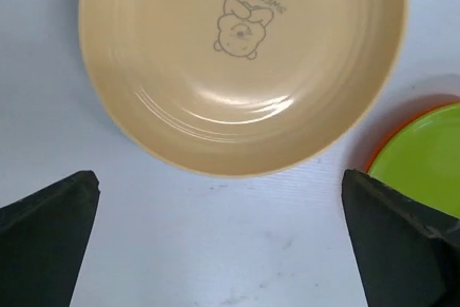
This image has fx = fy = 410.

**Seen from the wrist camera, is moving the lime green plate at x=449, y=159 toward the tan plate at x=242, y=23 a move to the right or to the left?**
Left.

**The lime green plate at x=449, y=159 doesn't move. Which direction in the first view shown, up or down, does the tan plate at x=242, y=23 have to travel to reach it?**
Down.

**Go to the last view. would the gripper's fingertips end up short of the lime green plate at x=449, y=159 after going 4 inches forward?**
Yep.

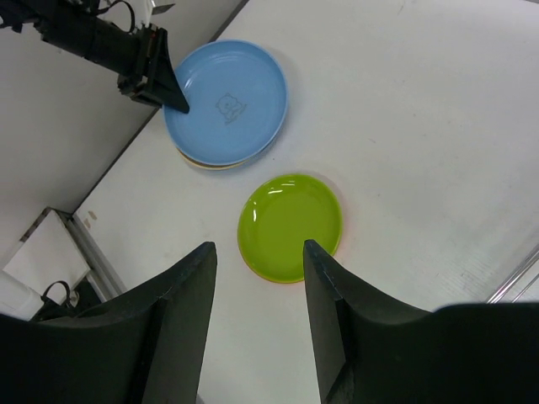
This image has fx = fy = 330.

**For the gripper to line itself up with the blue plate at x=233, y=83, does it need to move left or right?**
Left.

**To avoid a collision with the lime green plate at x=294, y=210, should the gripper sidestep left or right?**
Left.

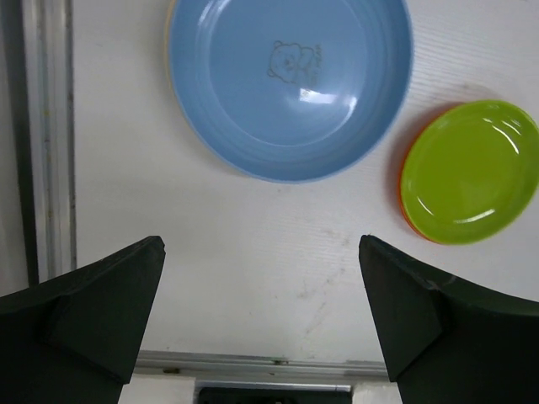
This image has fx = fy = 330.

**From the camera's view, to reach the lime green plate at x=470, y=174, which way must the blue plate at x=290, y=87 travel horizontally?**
Right.

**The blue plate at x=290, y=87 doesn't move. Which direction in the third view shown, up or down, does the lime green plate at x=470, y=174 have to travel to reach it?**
Up.

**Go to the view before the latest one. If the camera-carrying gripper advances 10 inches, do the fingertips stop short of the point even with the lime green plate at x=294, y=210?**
Nope.

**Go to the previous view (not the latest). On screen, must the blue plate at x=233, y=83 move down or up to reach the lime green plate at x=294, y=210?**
Down.

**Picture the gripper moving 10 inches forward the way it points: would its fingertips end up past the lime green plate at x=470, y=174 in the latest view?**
Yep.

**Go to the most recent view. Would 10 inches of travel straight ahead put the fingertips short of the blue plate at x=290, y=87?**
Nope.

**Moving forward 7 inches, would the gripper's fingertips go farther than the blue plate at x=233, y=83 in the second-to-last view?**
Nope.

